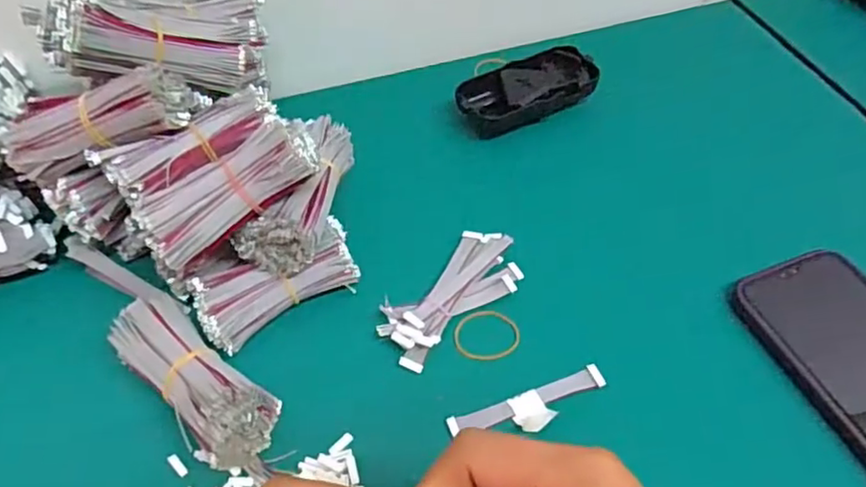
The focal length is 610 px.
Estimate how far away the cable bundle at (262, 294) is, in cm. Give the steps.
Edges: (197, 320), (346, 233)
Physical size ≈ 10.4 cm
Apparent size = sqrt((346 - 197)^2 + (320 - 233)^2) = 173 px
Depth = focal length * physical size / apparent size = 610 * 10.4 / 173 = 36.7 cm
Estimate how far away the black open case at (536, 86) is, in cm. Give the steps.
Edges: (463, 115), (595, 63)
Physical size ≈ 11.1 cm
Apparent size = sqrt((595 - 463)^2 + (115 - 63)^2) = 142 px
Depth = focal length * physical size / apparent size = 610 * 11.1 / 142 = 47.7 cm
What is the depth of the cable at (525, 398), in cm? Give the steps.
Edges: (448, 431), (601, 374)
Physical size ≈ 8.8 cm
Apparent size = sqrt((601 - 448)^2 + (431 - 374)^2) = 163 px
Depth = focal length * physical size / apparent size = 610 * 8.8 / 163 = 32.9 cm
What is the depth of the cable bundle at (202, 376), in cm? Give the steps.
Edges: (116, 316), (263, 451)
Physical size ≈ 10.8 cm
Apparent size = sqrt((263 - 116)^2 + (451 - 316)^2) = 200 px
Depth = focal length * physical size / apparent size = 610 * 10.8 / 200 = 32.9 cm
